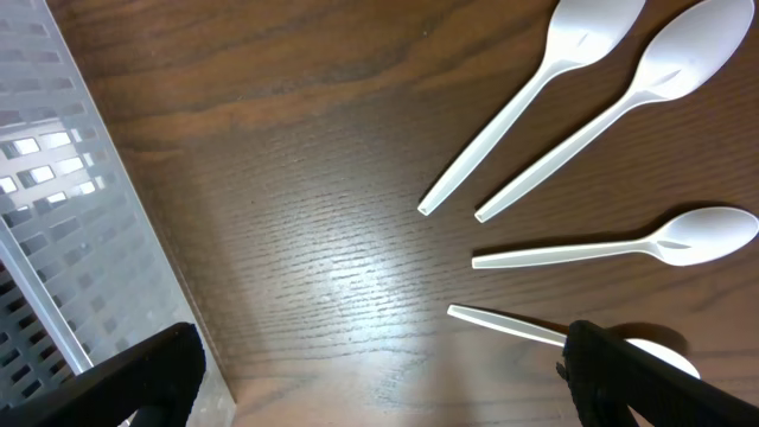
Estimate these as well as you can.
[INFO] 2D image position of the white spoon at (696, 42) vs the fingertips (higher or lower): higher
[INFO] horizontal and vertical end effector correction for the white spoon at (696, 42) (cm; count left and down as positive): -15.8, -6.9
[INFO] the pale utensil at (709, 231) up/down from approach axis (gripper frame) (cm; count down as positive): 3.3
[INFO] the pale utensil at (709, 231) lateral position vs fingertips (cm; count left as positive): -19.6
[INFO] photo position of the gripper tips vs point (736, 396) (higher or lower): higher
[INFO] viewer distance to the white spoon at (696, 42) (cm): 18.9
